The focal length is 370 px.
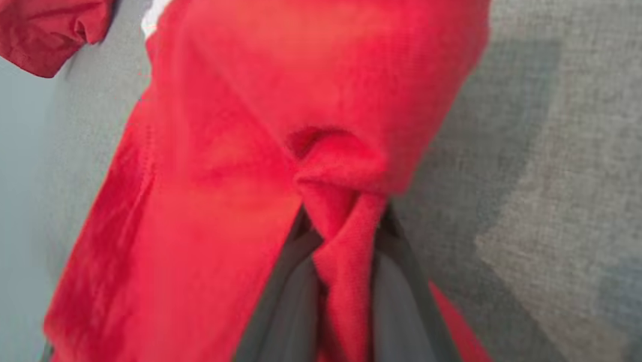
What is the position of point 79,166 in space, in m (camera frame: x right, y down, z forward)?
(-0.226, -0.014, 0.348)

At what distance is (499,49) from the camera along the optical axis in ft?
0.383

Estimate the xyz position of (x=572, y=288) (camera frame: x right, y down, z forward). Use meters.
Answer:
(0.067, 0.028, 0.097)

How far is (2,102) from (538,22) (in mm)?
1016

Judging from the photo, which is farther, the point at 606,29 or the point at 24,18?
the point at 24,18

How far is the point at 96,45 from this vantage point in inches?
14.70

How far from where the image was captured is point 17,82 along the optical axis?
0.787 m

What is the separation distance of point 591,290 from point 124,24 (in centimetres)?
38.8

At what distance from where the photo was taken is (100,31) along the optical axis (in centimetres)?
35.4

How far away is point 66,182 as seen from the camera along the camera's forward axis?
0.370 m

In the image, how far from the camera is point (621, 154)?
0.094 m

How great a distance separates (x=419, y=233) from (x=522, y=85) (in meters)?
0.058

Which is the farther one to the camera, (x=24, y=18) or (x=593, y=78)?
(x=24, y=18)

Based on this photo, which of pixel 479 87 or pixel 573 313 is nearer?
pixel 573 313

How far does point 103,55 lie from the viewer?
0.354m

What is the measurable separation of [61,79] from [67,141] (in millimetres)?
119

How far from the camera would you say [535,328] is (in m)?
0.102

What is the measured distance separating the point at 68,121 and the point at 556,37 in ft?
1.454

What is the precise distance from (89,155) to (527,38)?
35.2 cm

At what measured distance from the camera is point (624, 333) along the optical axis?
0.294 ft

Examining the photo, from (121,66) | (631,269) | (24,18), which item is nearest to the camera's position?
(631,269)

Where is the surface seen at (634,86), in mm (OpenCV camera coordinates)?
(85, -25, 93)

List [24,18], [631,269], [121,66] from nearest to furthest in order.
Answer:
[631,269] < [121,66] < [24,18]
